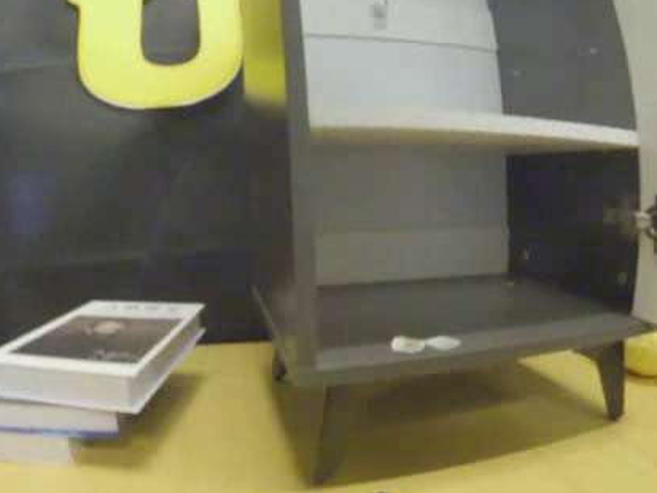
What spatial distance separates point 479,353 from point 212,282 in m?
0.545

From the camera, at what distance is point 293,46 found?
1.114 ft

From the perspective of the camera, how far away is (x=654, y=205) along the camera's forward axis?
0.432 metres

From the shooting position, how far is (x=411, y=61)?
0.669m

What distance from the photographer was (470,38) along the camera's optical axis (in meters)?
0.693

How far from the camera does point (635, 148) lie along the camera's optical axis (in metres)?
0.461

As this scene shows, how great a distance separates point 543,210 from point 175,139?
0.584 meters

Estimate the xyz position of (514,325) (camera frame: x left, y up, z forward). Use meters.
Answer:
(-0.178, -0.082, 0.454)

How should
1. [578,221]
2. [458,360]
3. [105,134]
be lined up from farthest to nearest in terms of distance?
1. [105,134]
2. [578,221]
3. [458,360]

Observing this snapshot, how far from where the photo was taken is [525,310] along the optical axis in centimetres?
50.0

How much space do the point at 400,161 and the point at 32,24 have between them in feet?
2.317

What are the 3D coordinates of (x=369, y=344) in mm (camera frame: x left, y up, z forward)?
(-36, -92, 418)

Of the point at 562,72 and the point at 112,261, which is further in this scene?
the point at 112,261

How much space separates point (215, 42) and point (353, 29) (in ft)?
0.952

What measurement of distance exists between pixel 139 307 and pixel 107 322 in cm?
7.3

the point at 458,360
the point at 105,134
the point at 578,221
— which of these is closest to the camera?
the point at 458,360

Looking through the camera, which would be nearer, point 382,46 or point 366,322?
point 366,322

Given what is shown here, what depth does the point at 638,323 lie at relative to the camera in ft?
1.453

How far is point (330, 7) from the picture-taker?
2.079ft

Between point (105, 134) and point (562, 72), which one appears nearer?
point (562, 72)

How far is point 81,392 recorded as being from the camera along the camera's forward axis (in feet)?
1.326

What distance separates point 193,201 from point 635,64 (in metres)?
0.686

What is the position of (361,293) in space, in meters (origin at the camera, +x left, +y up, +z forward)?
(-0.040, -0.062, 0.589)
